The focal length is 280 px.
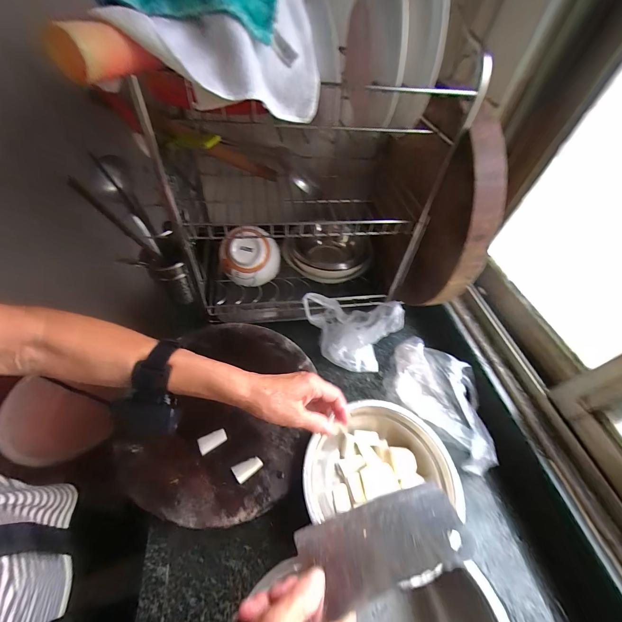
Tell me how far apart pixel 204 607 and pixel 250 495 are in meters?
0.124

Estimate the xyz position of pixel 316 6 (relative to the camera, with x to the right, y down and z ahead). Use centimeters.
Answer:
(0.7, -37.4, 34.5)

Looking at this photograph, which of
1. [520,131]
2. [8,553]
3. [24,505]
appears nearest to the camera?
[8,553]

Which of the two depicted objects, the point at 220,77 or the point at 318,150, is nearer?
the point at 220,77

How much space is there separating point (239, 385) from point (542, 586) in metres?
0.491

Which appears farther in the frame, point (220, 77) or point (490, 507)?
point (490, 507)

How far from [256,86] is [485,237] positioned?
33.4 cm

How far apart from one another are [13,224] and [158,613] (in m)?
0.607

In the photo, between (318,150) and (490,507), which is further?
(318,150)

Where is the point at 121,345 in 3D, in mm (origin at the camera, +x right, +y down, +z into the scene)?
(-204, 37, 301)

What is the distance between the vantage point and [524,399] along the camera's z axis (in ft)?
1.495

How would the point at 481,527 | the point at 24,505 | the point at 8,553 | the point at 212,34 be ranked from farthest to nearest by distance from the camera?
the point at 481,527, the point at 24,505, the point at 8,553, the point at 212,34

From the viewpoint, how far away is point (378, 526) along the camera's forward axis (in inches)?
11.18

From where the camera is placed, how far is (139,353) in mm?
305

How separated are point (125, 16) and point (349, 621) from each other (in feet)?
1.602

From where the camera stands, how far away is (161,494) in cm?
36.3

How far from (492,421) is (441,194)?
1.731ft

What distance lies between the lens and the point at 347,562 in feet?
0.862

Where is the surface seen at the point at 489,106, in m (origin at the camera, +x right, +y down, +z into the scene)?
(0.285, -0.326, 0.447)

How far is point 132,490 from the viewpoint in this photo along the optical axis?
0.361 meters

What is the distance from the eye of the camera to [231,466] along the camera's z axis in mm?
395

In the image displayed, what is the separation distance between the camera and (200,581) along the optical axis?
349 millimetres

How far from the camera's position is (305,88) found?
0.289 m
